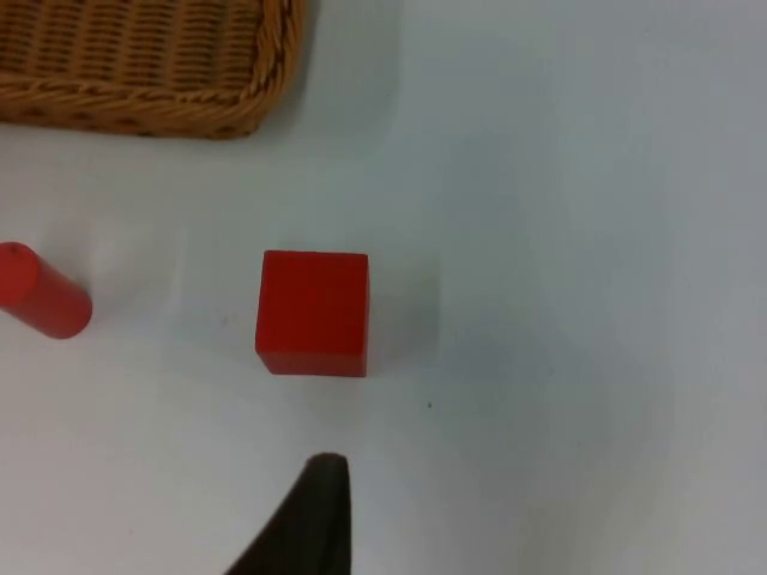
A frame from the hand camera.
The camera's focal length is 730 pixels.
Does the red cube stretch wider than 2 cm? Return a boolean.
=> true
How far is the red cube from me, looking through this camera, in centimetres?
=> approximately 32.2 cm
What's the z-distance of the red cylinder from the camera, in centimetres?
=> approximately 32.7 cm
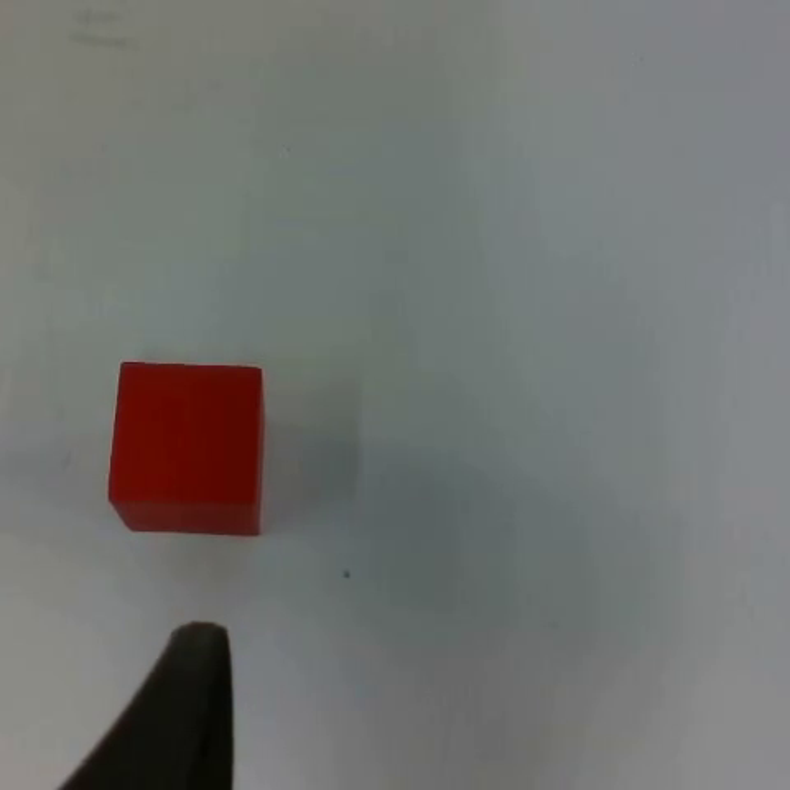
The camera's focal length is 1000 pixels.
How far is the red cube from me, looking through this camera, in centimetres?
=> approximately 32.3 cm
